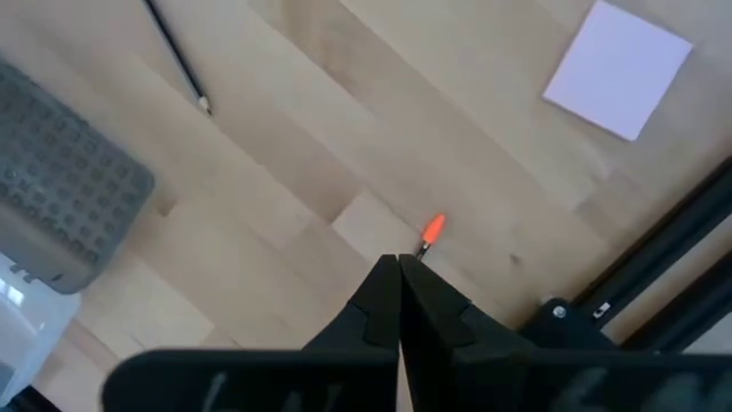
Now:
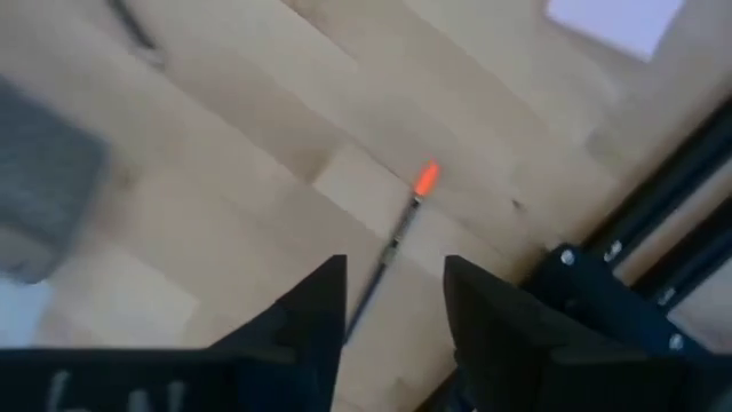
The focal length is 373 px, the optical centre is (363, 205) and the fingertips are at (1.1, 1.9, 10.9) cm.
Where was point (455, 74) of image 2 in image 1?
[463, 139]
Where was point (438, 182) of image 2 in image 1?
[444, 232]
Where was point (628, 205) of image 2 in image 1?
[616, 268]
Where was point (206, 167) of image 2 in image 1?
[237, 202]
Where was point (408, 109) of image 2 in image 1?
[421, 165]
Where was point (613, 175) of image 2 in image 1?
[603, 240]
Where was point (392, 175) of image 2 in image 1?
[403, 223]
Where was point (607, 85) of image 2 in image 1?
[597, 159]
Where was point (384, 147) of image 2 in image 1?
[398, 196]
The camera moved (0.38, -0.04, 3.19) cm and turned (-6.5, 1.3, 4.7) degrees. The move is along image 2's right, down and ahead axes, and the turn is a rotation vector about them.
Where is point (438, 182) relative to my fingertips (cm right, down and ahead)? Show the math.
Same point in image 1: (444, 232)
Lens distortion: small
Without the rotation = (444, 232) rotated by (6.5, -1.3, -4.7) degrees = (435, 183)
Shift in x = 435 - 438 = -3 px, too small to triangulate
Estimated depth ~ 27.6 cm
Right of the camera = (x - centre x) * depth / focal length = (438 - 363) * 27.6 / 373 = 5.5 cm
Down from the camera = (y - centre y) * depth / focal length = (182 - 205) * 27.6 / 373 = -1.7 cm
From the fingertips = (right, down, depth) - fingertips = (5.5, -1.7, 27.6) - (1.1, 1.9, 10.9) = (4.4, -3.6, 16.7) cm
Between the fingers? no
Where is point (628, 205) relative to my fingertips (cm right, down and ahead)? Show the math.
Same point in image 1: (616, 268)
Lens distortion: small
Without the rotation = (616, 268) rotated by (6.5, -1.3, -4.7) degrees = (604, 205)
Shift in x = 604 - 628 = -24 px
Pixels from centre = 604 - 363 = 241 px
Depth = (focal length * move right - pixels from centre * move ahead) / shift = (373 * 0.38 - 241 * 3.19) / (-24) = (141.74 - 768.79) / (-24) = -627.05 / (-24) = 26.1 cm
Right of the camera ~ 18.9 cm
Down from the camera ~ 0.0 cm
From the fingertips = (right, down, depth) - fingertips = (18.9, 0.0, 26.1) - (1.1, 1.9, 10.9) = (17.8, -1.9, 15.2) cm
Between the fingers? no
